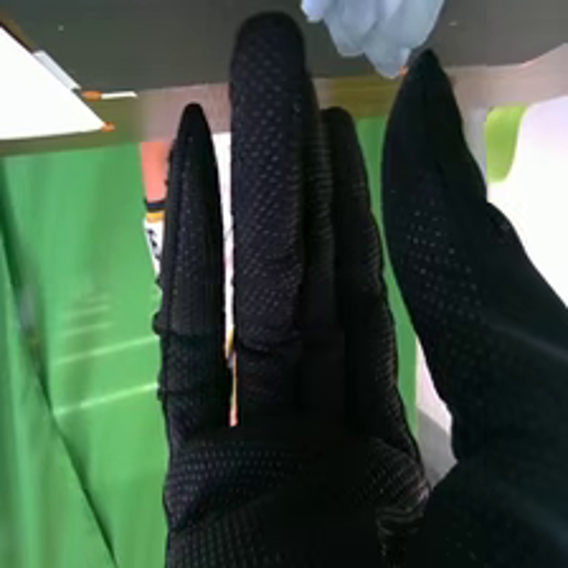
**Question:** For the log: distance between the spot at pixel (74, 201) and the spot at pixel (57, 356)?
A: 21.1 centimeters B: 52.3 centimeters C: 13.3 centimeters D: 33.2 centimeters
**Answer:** D: 33.2 centimeters

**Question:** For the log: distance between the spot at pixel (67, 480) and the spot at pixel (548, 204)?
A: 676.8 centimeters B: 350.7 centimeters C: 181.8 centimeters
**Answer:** B: 350.7 centimeters

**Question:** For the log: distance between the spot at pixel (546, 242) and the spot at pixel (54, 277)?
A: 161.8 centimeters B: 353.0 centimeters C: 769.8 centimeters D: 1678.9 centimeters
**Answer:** B: 353.0 centimeters

